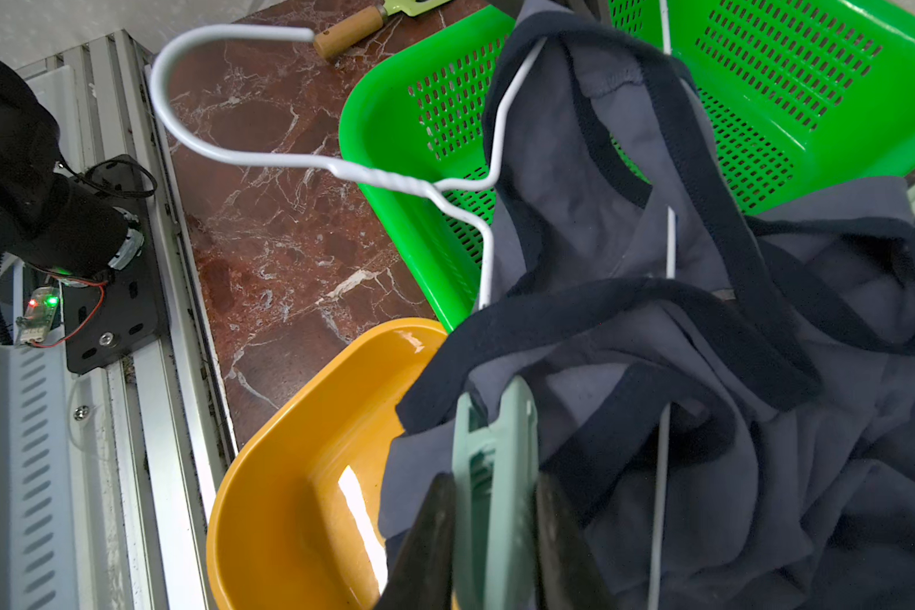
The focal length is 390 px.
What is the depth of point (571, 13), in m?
0.164
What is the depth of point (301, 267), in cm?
33.0
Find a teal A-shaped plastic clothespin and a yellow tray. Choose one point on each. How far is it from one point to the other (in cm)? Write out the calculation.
Teal A-shaped plastic clothespin: at (494, 449), depth ≈ 9.2 cm
Yellow tray: at (293, 538), depth ≈ 23.4 cm
Offset across the image ≈ 16.3 cm
Depth offset = 23.4 - 9.2 = 14.2 cm
Distance = sqrt(offset across the image^2 + depth offset^2) = sqrt(16.3^2 + 14.2^2) = 21.6 cm
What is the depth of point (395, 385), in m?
0.273
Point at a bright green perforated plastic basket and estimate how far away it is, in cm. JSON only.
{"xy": [838, 89], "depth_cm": 30.7}
